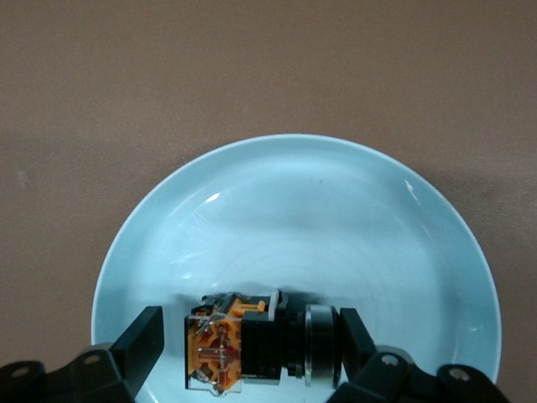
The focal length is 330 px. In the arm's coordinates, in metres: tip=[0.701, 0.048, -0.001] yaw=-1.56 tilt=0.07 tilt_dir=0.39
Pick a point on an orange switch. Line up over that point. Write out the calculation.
Orange switch: at (251, 344)
Going straight down, the gripper lands at: (250, 328)
Error right in the picture ~ 0.004 m
Error up in the picture ~ 0.006 m, after correcting for the viewing angle (in raw pixels, the point is below the landing spot)
Picture right, in the arm's axes = (cos(yaw), sin(yaw)) = (cos(-1.56), sin(-1.56)) = (0.011, -1.000)
Picture up, in the arm's axes = (-sin(yaw), cos(yaw)) = (1.000, 0.011)
Move = error right * picture right + error up * picture up = 0.004 * (0.011, -1.000) + 0.006 * (1.000, 0.011) = (0.006, -0.004) m
Goal = tip + move = (0.701, 0.048) + (0.006, -0.004) = (0.707, 0.044) m
Length of the move = sqrt(0.006**2 + (-0.004)**2) = 0.007 m
Lined up to begin with (within 0.02 m)? 0.007 < 0.02, so yes
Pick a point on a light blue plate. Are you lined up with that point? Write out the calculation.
Light blue plate: at (301, 210)
Going straight down, the gripper lands at: (250, 328)
Error right in the picture ~ 0.027 m
Error up in the picture ~ 0.060 m
Picture right, in the arm's axes = (cos(yaw), sin(yaw)) = (cos(-1.56), sin(-1.56)) = (0.011, -1.000)
Picture up, in the arm's axes = (-sin(yaw), cos(yaw)) = (1.000, 0.011)
Move = error right * picture right + error up * picture up = 0.027 * (0.011, -1.000) + 0.060 * (1.000, 0.011) = (0.060, -0.026) m
Goal = tip + move = (0.701, 0.048) + (0.060, -0.026) = (0.761, 0.022) m
Length of the move = sqrt(0.060**2 + (-0.026)**2) = 0.065 m
Lined up (within 0.02 m)? 0.065 >= 0.02, so no
